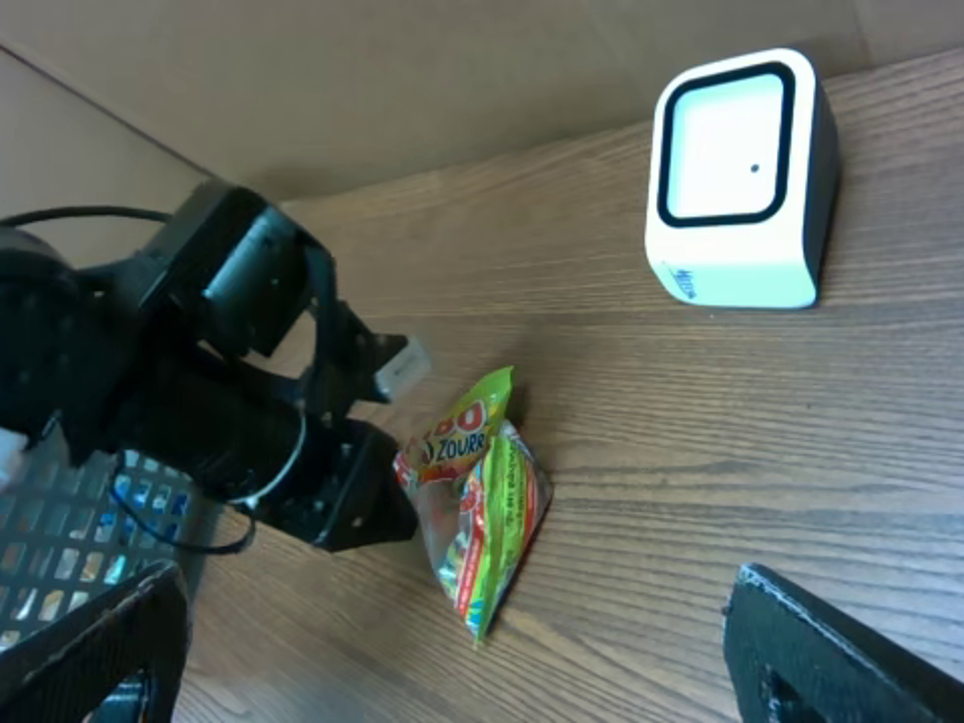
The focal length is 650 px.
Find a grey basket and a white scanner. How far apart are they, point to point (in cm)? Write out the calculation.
Grey basket: pixel (55, 545), depth ≈ 57.6 cm
White scanner: pixel (744, 187), depth ≈ 34.6 cm
Difference across the image ≈ 57.2 cm
Depth difference = 57.6 − 34.6 = 23.0 cm
Total distance = √(difference across the image² + depth difference²) = √(57.2² + 23.0²) = 61.7 cm
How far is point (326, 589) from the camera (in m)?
0.555
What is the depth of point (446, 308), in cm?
58.2
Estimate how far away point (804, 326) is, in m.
0.368
